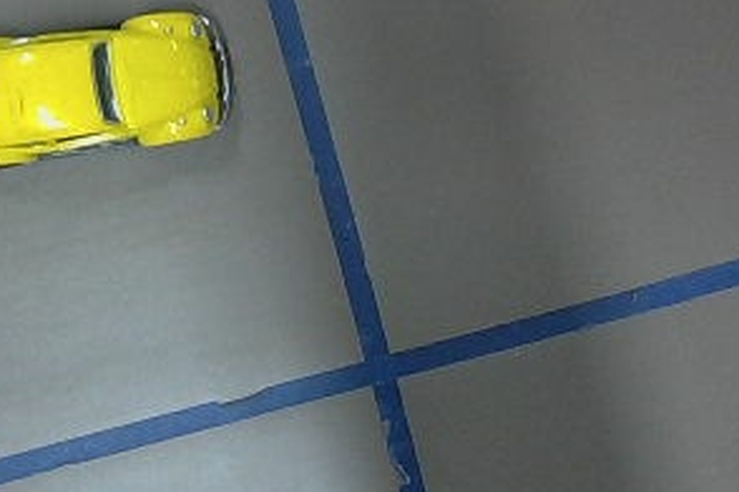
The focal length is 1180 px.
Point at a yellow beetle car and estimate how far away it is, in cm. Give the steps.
Location: (6, 101)
Opposite edges: (66, 33), (84, 150)
Span in pixels = √((84 − 66)² + (150 − 33)²) = 118 px
Real span ≈ 3.9 cm
Depth = focal length × real span / span in pixels = 1180 × 3.9 / 118 = 39.0 cm
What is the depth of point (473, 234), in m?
0.411
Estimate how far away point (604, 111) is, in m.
0.407
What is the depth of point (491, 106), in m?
0.407
